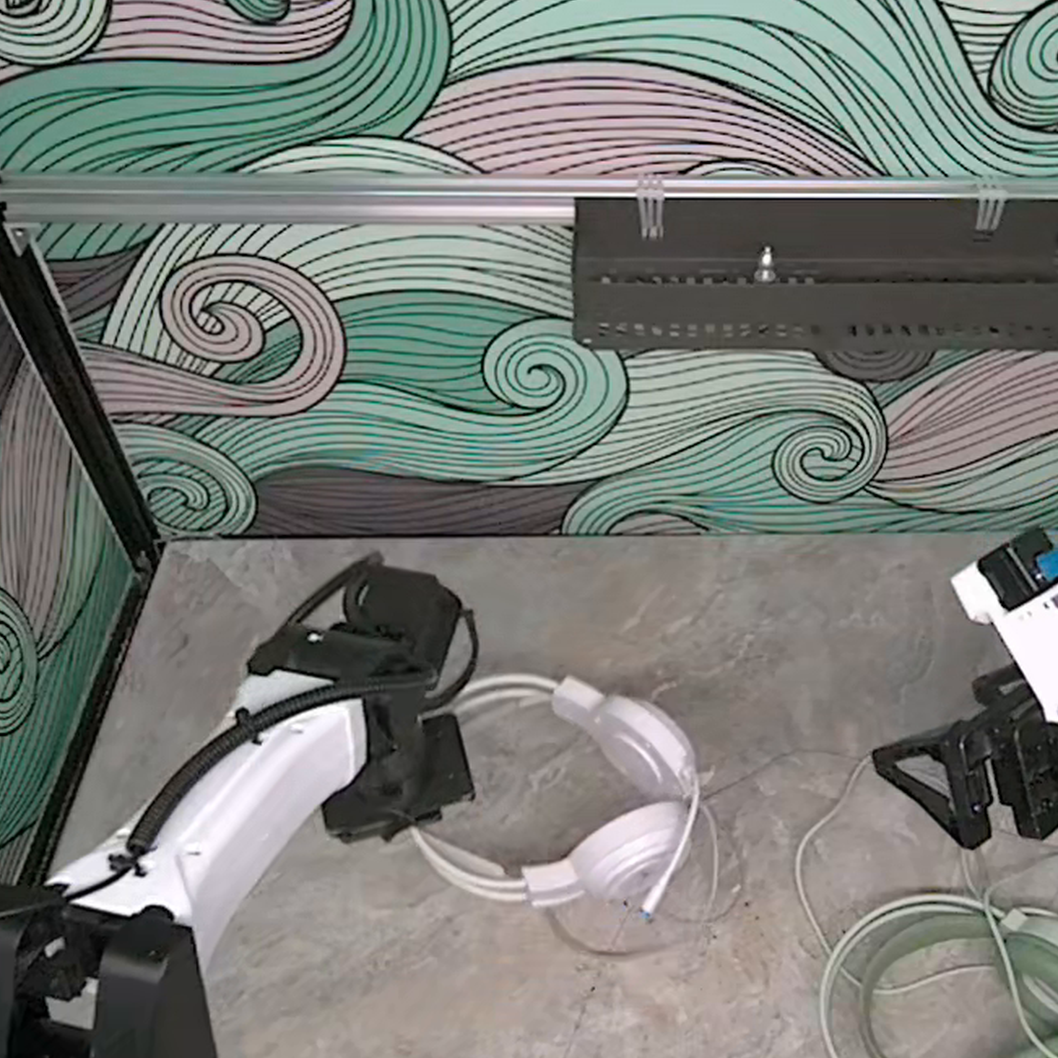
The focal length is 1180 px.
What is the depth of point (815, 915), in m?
0.96
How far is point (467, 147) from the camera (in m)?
0.97
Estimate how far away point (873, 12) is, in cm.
88.7
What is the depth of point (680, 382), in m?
1.14
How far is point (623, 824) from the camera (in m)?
0.83
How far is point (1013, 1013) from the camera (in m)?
0.90
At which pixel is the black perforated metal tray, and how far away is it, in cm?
(754, 273), 93.0 cm
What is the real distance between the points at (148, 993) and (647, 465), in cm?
84.6
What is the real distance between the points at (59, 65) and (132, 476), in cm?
42.1
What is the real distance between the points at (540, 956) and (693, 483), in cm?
52.1
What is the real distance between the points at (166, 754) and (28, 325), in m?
0.41
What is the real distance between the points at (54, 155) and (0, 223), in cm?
7.2
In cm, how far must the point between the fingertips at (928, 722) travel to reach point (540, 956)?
41.4
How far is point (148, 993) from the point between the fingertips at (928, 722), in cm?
43.9
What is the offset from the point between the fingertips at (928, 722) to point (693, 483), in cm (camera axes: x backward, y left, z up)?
-53.7, 12.0, 21.1
